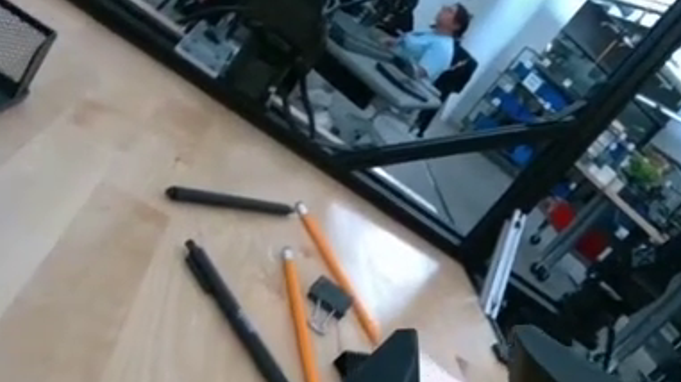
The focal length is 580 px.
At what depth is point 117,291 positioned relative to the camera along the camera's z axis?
312mm

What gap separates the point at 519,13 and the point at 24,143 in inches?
179.55

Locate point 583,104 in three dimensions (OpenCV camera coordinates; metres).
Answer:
(0.289, -0.104, 0.672)

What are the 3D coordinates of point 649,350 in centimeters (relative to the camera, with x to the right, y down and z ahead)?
(188.4, 96.9, 326.7)

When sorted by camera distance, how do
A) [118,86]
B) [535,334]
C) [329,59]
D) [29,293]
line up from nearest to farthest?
[535,334], [29,293], [118,86], [329,59]

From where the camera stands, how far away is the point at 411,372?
84 millimetres

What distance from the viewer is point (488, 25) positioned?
14.793ft

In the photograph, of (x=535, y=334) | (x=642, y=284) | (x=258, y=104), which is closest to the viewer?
(x=535, y=334)

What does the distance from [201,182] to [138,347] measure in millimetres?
194

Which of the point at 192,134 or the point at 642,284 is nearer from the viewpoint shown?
the point at 192,134

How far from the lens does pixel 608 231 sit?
3.587 meters

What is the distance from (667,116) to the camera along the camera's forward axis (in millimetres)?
4146

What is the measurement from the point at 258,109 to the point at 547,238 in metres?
3.478

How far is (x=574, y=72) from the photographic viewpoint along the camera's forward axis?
4346mm

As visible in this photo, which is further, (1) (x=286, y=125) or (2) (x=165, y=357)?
(1) (x=286, y=125)

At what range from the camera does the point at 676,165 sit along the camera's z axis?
13.313 ft

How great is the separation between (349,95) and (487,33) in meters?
3.844

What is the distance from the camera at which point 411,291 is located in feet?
1.847

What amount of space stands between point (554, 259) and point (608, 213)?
45.6 centimetres

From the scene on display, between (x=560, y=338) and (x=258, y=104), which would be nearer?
(x=258, y=104)

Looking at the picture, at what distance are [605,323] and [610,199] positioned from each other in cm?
302.4

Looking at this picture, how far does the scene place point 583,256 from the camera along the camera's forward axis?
3640 mm

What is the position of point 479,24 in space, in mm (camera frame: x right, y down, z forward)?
(1089, -1290, 4517)
